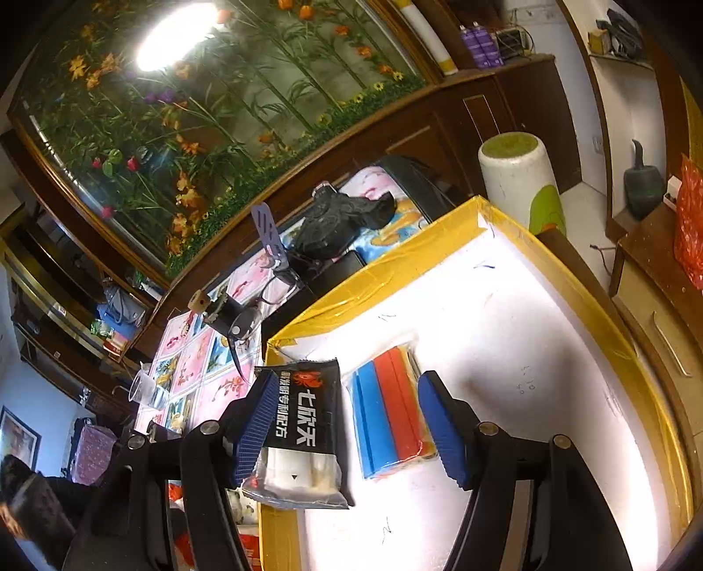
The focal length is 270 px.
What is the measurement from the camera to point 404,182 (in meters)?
0.378

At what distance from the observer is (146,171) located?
97.7 centimetres

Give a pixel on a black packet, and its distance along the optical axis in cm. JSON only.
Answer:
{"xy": [303, 431], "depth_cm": 17.3}

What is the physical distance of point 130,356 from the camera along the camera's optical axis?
167.9 centimetres

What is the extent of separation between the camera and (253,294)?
1.510ft

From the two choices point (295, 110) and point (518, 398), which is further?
point (295, 110)

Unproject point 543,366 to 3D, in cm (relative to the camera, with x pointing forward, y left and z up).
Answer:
(12.5, -11.5, -3.7)

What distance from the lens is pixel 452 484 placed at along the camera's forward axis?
4.81 inches

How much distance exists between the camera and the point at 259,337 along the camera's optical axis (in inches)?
14.19

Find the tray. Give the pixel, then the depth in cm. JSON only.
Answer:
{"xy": [505, 334], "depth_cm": 15.3}

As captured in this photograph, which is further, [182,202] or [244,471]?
[182,202]

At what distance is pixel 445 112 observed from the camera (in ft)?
2.987

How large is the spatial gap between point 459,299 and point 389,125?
1.072 meters

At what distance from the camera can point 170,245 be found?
1299 millimetres

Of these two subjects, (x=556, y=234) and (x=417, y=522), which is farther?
(x=556, y=234)

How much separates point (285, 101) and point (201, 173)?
0.526 m

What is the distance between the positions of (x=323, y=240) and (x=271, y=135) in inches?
39.81

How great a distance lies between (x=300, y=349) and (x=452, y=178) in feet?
4.003

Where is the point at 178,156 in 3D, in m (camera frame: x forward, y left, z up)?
(0.971, 0.812, 0.709)
